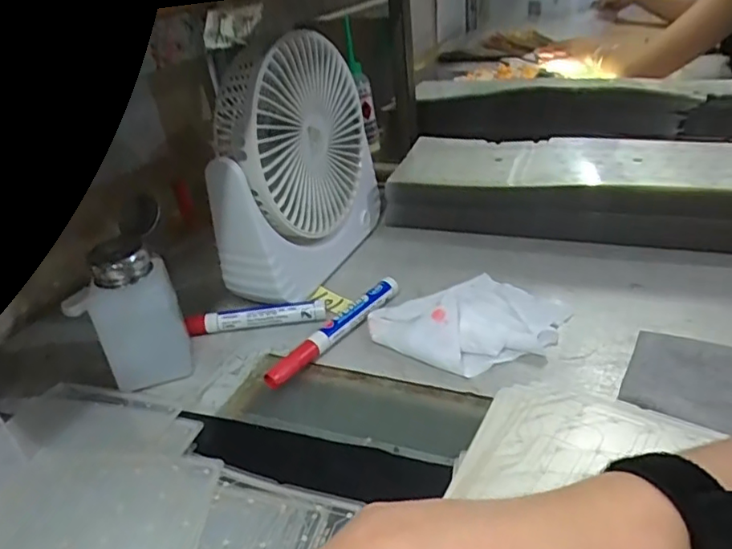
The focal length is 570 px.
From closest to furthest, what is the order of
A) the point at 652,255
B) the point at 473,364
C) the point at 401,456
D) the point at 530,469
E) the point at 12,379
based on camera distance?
the point at 530,469 < the point at 401,456 < the point at 473,364 < the point at 12,379 < the point at 652,255

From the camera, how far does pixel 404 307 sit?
1.465 ft

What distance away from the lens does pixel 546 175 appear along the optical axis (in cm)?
52.5

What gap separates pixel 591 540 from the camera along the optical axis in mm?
190

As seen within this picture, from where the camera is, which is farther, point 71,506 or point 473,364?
point 473,364

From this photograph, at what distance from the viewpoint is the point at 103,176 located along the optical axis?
61.0 cm

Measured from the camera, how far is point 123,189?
0.623 m

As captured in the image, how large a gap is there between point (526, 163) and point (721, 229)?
7.01 inches

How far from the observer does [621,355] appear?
391mm

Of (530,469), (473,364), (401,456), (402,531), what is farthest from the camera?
(473,364)

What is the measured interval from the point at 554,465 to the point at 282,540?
14.7 cm

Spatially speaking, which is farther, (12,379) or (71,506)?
(12,379)

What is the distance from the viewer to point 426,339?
1.342 feet

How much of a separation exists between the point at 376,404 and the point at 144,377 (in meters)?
0.169

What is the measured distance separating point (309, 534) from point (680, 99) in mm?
602

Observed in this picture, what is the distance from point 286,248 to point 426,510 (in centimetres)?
28.8

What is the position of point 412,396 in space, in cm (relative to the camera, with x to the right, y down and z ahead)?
(3.1, 8.1, 38.1)

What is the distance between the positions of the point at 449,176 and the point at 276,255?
0.681 feet

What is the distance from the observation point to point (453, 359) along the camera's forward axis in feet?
1.305

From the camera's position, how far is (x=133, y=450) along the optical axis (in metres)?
0.340

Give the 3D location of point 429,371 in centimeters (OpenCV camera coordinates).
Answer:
(4.4, 6.8, 39.9)

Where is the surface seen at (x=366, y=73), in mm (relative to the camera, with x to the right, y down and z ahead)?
(1, -296, 840)

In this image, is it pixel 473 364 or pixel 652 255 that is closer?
pixel 473 364
